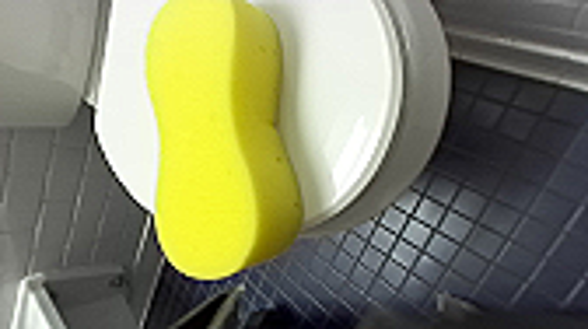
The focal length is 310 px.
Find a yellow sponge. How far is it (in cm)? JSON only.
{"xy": [229, 208], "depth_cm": 22.3}
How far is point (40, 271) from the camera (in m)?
0.842
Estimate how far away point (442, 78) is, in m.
0.243
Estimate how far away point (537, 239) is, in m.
0.514
